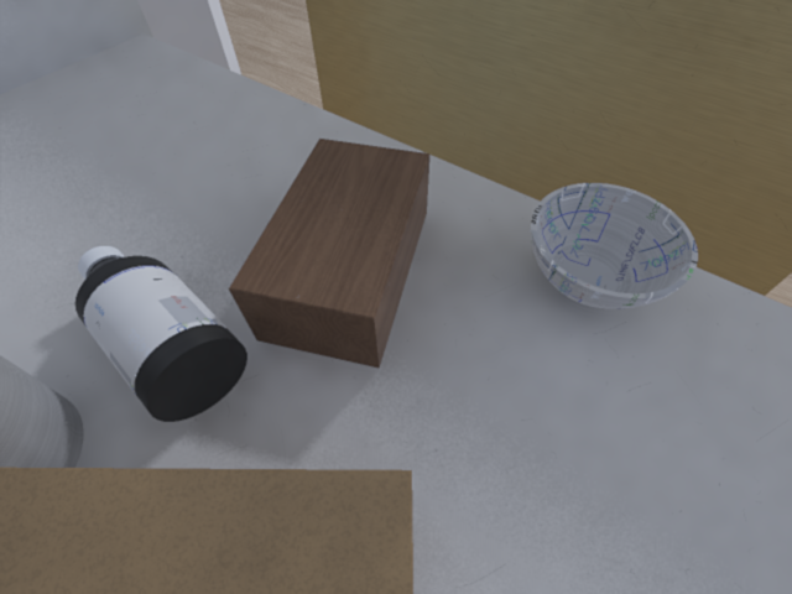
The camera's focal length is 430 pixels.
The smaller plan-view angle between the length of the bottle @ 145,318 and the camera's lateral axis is 43°.
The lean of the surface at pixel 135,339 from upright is 68°.
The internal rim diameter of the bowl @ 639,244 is 0.104 metres.
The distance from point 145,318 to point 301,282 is 0.092 metres.
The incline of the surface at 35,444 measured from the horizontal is 89°.
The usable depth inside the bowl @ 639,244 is 0.049 metres.
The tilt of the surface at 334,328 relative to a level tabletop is 90°.
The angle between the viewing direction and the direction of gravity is 36°.
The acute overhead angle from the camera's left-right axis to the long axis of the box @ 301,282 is 76°.
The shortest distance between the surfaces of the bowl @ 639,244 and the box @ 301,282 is 0.084 metres.
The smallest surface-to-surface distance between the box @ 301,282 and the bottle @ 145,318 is 0.013 metres.
